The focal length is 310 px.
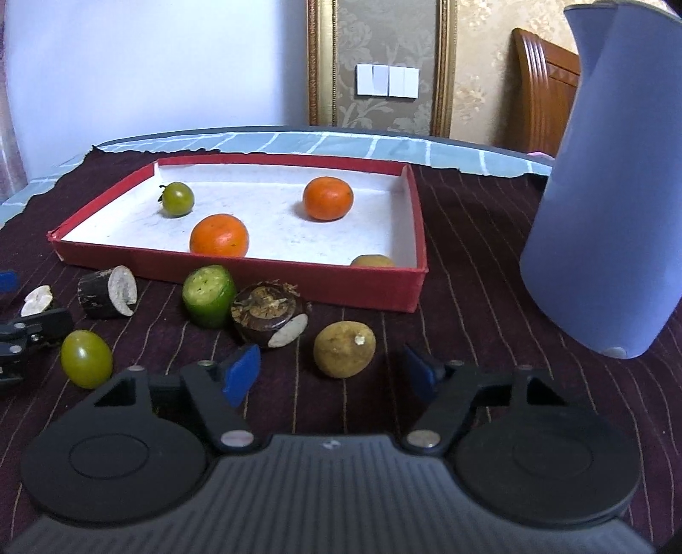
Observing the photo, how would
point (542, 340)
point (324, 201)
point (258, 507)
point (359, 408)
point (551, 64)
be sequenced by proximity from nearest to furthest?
point (258, 507) → point (359, 408) → point (542, 340) → point (324, 201) → point (551, 64)

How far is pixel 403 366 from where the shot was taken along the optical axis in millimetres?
159

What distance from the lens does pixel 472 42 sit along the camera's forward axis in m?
0.71

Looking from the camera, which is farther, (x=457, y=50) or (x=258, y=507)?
(x=457, y=50)

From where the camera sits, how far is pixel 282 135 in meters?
0.54

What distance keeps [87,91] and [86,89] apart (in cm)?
1.2

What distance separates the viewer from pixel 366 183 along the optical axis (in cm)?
33.1

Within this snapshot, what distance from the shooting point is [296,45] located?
0.76 metres

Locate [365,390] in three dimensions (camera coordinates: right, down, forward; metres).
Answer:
(0.017, 0.059, 0.148)

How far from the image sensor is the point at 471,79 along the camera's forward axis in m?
0.79

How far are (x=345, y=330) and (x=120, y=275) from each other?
0.507 ft

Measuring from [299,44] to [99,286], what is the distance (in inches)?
35.08

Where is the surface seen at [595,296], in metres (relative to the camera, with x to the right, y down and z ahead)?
(0.168, 0.017, 0.149)

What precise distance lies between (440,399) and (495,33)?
3.625ft

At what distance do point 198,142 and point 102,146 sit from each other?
1.445 ft

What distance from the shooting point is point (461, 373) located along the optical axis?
0.08m

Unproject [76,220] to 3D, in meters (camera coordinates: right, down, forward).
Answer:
(-0.258, -0.051, 0.243)

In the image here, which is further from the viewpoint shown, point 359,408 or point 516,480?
point 359,408

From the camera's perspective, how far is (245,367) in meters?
0.11

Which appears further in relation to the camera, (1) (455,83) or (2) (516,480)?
(1) (455,83)

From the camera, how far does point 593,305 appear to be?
0.494ft

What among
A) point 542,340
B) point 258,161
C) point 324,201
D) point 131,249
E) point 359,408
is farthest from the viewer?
point 258,161

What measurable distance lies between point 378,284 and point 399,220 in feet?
0.38
